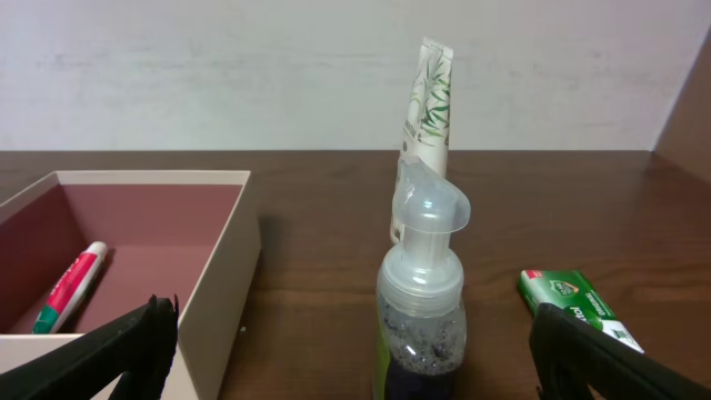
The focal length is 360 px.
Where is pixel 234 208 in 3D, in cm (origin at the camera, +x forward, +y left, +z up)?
(29.4, 9.5, -0.8)

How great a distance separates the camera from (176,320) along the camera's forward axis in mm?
96

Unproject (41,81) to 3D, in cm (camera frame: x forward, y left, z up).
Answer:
(55.0, 47.8, 18.0)

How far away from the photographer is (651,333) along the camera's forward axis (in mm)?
297

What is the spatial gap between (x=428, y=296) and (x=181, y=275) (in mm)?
277

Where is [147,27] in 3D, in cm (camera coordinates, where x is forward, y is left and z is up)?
(51.3, 29.4, 24.6)

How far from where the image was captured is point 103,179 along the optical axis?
13.39 inches

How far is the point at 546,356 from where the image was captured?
8.9cm

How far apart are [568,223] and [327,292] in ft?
1.01

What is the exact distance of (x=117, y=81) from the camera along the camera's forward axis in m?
0.55

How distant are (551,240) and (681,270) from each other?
120mm

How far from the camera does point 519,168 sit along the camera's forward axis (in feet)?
1.85

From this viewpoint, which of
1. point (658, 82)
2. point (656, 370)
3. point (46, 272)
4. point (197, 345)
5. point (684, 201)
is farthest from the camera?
point (658, 82)

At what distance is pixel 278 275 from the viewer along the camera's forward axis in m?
0.35

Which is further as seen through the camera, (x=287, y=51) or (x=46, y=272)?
(x=287, y=51)

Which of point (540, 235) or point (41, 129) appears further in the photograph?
point (41, 129)

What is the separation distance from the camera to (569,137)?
615 millimetres

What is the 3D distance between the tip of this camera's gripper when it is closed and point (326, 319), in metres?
0.23

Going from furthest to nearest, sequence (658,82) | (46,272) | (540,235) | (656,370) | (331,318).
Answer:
(658,82) > (540,235) > (46,272) > (331,318) > (656,370)

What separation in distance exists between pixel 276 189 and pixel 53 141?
419 mm

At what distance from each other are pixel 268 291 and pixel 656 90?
0.67 m

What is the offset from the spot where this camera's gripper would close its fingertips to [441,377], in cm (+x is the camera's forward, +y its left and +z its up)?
(7.2, -4.2, -4.8)

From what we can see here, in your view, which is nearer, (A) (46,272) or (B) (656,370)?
(B) (656,370)

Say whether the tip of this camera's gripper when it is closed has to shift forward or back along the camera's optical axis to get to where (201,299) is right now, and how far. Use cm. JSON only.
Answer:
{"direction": "forward", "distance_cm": 12.0}

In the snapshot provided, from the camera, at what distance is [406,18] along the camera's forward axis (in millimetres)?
514

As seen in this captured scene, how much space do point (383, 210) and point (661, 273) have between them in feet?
0.97

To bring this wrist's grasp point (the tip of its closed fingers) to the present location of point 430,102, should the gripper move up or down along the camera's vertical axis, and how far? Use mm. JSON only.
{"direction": "up", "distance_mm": 106}
